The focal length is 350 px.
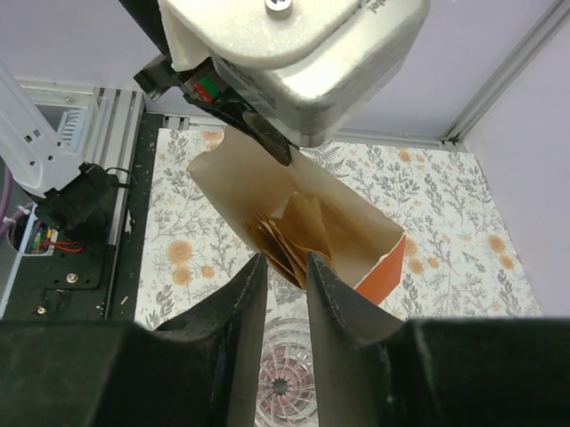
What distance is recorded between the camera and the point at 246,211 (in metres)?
0.255

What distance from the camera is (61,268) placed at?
19.52 inches

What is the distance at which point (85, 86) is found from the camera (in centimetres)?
67.5

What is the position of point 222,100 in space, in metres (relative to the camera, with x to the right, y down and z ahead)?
(-0.025, -0.044, 0.130)

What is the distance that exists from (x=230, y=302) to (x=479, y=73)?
81.4cm

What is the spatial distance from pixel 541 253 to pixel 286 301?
1.596 ft

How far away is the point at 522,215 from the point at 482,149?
18.6cm

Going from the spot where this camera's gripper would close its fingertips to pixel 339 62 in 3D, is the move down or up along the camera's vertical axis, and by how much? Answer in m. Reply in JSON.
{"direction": "up", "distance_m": 0.051}

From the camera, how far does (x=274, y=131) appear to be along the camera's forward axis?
0.635ft

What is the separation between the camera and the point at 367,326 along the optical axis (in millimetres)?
75

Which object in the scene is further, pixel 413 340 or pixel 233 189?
pixel 233 189

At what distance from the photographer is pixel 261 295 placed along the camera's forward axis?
136 millimetres

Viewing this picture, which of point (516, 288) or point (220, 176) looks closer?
point (220, 176)

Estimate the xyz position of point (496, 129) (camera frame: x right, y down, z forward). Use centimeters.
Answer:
(45.1, -19.1, 75.0)

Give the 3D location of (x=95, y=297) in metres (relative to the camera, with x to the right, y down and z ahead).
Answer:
(-0.274, 0.114, 0.493)

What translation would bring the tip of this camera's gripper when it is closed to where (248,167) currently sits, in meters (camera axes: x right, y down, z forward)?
(-0.027, -0.056, 0.106)

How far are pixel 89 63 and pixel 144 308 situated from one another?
0.467 metres

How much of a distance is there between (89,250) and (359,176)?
498 mm

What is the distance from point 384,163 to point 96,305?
1.931 feet

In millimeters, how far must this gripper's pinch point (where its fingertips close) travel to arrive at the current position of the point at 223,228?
454

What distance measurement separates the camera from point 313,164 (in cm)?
21.7

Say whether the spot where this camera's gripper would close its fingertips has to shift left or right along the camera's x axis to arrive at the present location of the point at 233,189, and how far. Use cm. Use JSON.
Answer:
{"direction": "left", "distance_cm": 3.8}

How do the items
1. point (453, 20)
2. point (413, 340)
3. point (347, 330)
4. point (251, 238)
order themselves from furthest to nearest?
point (453, 20)
point (251, 238)
point (347, 330)
point (413, 340)

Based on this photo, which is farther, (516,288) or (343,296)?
(516,288)

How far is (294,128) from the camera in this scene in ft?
0.289

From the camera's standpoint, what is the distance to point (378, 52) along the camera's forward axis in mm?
73

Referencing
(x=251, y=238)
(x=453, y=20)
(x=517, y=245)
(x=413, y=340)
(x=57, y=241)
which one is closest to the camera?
(x=413, y=340)
